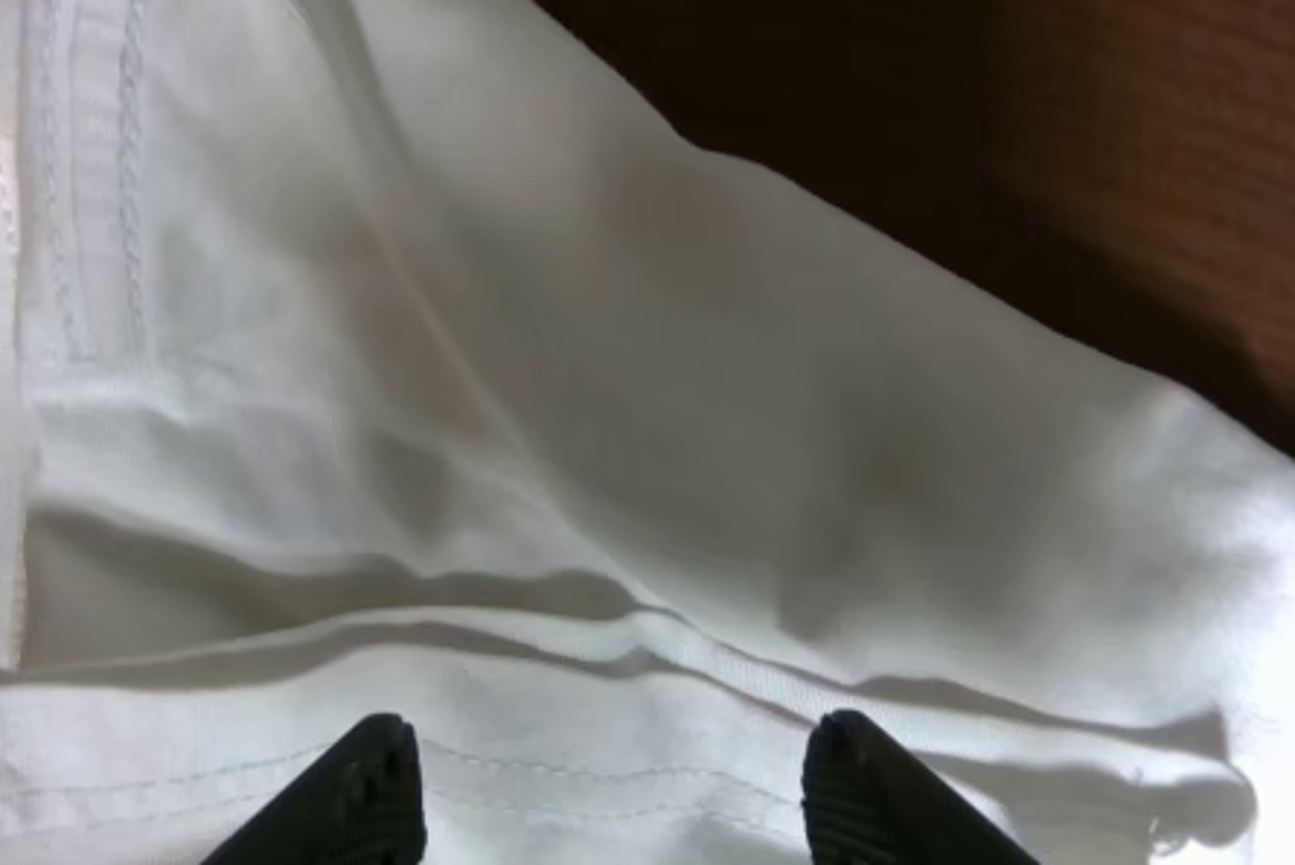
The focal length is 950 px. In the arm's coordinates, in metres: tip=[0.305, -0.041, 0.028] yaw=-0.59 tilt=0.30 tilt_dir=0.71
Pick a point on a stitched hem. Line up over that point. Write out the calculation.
Stitched hem: at (554, 758)
Where the gripper would land: (589, 632)
Gap right in the image ≈ -0.004 m
Gap up in the image ≈ -0.019 m
Image right, in the arm's axes = (cos(yaw), sin(yaw)) = (cos(-0.59), sin(-0.59)) = (0.831, -0.556)
Image up, in the arm's axes = (-sin(yaw), cos(yaw)) = (0.556, 0.831)
Move = gap right × image right + gap up × image up = -0.004 × (0.831, -0.556) + (-0.019) × (0.556, 0.831) = (-0.014, -0.014) m
New position = tip + move = (0.305, -0.041) + (-0.014, -0.014) = (0.291, -0.055) m
Distance to move = √((-0.014)² + (-0.014)²) = 0.01980 m
Lined up to begin with (within 0.02 m)? 0.01980 < 0.02, so yes
